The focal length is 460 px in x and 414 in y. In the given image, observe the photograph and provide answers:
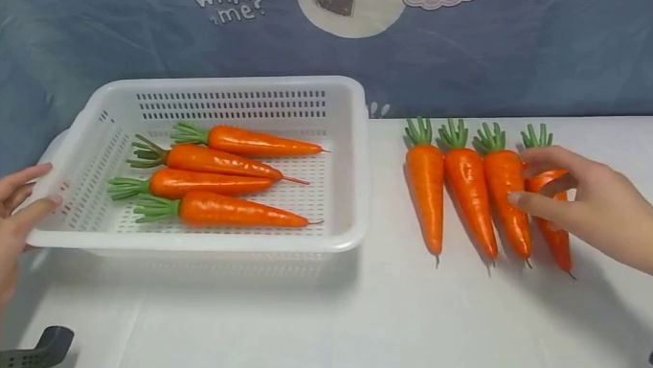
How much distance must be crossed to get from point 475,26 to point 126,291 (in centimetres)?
52.0

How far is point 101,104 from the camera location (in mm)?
551

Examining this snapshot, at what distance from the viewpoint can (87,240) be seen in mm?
473

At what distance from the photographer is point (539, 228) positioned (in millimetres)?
525

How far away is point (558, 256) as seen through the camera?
511 millimetres

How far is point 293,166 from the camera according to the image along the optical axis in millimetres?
607

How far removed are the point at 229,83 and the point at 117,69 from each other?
6.90 inches

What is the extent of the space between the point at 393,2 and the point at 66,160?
0.418 meters

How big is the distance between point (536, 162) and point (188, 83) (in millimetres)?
426

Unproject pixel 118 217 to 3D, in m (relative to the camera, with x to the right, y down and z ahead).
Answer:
(-0.254, 0.045, 0.558)

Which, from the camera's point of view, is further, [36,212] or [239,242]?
[239,242]

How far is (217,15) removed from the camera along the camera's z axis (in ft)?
1.783

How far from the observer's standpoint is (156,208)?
540 mm

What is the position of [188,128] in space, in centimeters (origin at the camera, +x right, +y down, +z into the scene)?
(-18.5, -8.3, 60.7)

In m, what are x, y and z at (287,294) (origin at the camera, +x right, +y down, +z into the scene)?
(-0.042, 0.126, 0.499)

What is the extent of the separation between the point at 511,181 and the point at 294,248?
0.842ft

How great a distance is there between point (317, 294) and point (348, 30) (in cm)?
33.8

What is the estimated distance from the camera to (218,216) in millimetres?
522

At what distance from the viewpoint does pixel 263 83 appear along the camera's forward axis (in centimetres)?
59.0
